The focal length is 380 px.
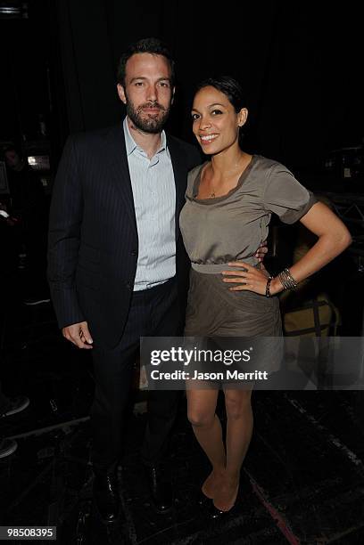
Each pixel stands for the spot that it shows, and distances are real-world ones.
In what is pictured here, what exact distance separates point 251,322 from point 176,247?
49cm

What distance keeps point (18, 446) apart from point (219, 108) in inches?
90.1

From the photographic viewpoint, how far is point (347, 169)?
135 inches

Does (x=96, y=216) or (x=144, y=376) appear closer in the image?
(x=96, y=216)

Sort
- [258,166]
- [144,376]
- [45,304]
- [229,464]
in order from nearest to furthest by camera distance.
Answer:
[258,166] < [229,464] < [144,376] < [45,304]

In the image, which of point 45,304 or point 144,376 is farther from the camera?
point 45,304

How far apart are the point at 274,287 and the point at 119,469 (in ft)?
4.70

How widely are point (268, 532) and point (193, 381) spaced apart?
0.81m

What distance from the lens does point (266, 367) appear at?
5.82 feet

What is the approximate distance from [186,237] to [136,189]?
30 cm

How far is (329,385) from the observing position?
9.46 feet

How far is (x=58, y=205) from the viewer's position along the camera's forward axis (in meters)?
1.64

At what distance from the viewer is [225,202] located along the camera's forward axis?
1549 mm

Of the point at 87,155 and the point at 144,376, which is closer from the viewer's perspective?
the point at 87,155

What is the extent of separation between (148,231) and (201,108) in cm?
57

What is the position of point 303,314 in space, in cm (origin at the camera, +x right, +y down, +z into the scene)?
(98, 34, 307)

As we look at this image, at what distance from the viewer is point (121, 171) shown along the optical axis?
63.6 inches

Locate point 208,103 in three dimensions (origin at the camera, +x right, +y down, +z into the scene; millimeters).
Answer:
(109, -698, 1574)

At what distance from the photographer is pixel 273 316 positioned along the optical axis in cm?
175

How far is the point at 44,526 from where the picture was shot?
1884 mm

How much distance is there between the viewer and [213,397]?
5.95 ft

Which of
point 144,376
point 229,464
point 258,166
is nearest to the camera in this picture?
point 258,166

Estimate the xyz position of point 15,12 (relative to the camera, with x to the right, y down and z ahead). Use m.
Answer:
(-1.58, -2.48, 3.63)
